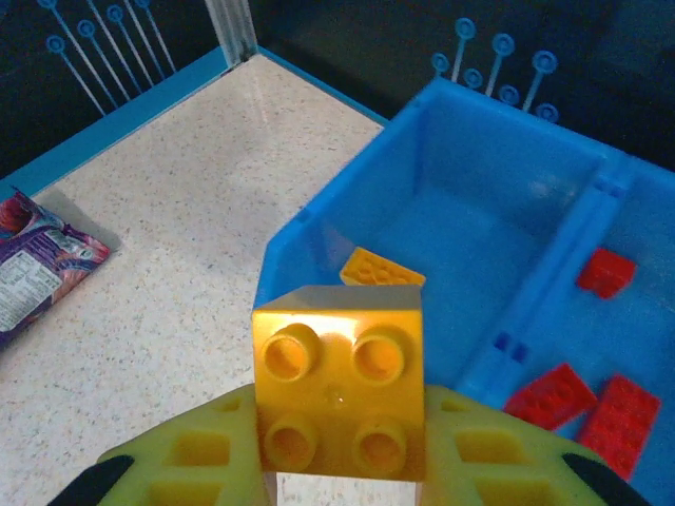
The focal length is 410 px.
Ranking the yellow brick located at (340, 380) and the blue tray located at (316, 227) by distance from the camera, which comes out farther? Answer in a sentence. The blue tray, it's more distant.
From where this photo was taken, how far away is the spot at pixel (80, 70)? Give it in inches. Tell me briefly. Around 18.7in.
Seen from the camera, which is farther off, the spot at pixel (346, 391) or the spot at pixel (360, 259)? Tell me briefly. the spot at pixel (360, 259)
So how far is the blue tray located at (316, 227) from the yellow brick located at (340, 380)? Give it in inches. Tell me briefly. Close to 8.3in.
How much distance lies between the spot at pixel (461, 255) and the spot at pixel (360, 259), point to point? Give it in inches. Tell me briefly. Just about 3.7in.
